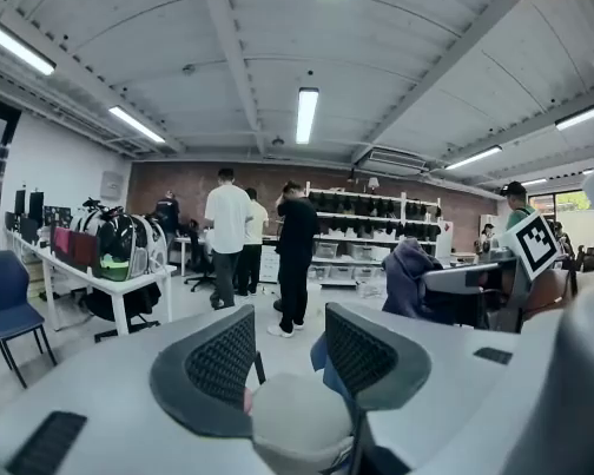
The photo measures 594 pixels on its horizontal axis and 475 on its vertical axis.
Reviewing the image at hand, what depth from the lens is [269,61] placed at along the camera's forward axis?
137.2 centimetres

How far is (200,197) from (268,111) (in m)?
2.426

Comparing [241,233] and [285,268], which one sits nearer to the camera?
[285,268]

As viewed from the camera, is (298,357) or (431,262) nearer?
(431,262)

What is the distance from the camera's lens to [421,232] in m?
3.360

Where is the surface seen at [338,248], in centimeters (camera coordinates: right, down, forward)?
(82.8, 21.8, 348.6)

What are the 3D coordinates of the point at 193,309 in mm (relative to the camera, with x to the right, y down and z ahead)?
(-1310, 952, 2036)

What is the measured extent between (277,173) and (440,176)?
4238 mm

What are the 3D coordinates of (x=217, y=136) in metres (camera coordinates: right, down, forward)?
(-1.666, -2.100, 3.151)

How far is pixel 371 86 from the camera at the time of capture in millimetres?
1626

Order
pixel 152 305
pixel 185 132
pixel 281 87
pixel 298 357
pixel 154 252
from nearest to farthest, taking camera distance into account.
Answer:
pixel 154 252 < pixel 152 305 < pixel 298 357 < pixel 281 87 < pixel 185 132

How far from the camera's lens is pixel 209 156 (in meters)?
3.589

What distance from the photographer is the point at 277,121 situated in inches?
104.76

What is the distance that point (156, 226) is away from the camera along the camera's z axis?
109.9 centimetres

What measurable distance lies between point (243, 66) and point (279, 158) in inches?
91.60

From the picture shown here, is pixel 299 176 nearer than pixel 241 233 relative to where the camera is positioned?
No

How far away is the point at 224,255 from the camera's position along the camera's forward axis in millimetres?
1979

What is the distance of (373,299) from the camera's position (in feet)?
9.406

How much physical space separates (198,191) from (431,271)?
4.346 m

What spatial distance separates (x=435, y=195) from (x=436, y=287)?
5.245 meters

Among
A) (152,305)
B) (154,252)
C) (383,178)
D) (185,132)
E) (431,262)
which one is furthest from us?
(383,178)

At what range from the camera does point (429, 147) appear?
284.2 centimetres

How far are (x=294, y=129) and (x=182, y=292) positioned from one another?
338.2cm
